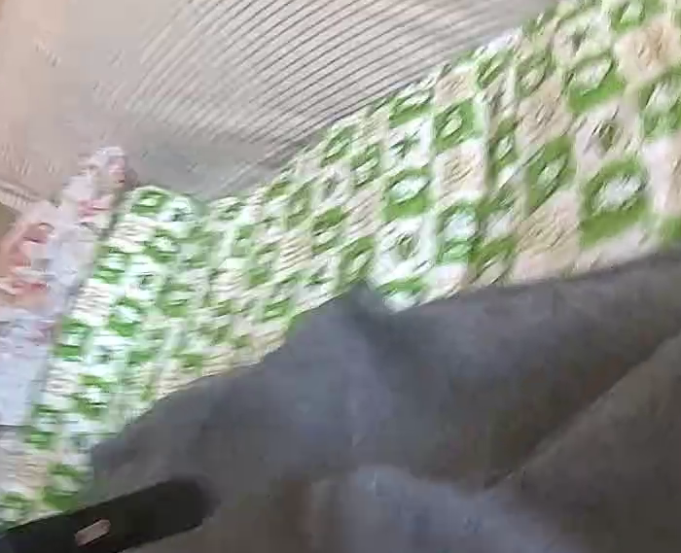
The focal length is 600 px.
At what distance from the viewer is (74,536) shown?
0.152m

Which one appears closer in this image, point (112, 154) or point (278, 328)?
point (278, 328)

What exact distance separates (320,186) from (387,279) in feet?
0.495

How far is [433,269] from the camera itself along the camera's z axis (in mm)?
351

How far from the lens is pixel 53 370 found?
0.549 m

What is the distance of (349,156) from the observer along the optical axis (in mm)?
481

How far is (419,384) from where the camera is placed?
0.820 ft

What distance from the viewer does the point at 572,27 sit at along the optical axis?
34.2cm

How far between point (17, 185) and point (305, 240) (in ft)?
1.940

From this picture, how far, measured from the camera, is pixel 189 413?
1.191 feet

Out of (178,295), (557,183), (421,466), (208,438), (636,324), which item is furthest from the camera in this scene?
(178,295)

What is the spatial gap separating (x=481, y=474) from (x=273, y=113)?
505 millimetres

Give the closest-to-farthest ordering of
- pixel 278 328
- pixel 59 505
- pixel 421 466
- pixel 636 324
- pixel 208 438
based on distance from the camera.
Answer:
pixel 636 324
pixel 421 466
pixel 208 438
pixel 278 328
pixel 59 505

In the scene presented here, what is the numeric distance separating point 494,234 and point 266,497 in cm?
18.5

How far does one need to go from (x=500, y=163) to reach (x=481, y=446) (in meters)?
0.197

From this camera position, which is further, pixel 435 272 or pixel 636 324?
pixel 435 272

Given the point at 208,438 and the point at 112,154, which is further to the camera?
the point at 112,154

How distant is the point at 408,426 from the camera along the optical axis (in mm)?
243

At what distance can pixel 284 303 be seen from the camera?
0.438 meters

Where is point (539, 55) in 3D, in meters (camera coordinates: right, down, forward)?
(0.130, -0.151, 0.362)

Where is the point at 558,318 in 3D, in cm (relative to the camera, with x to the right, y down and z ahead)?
(8.2, 1.3, 21.4)

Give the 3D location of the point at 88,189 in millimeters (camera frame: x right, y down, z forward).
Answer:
(-268, -105, 606)

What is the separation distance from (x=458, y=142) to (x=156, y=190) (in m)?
0.416
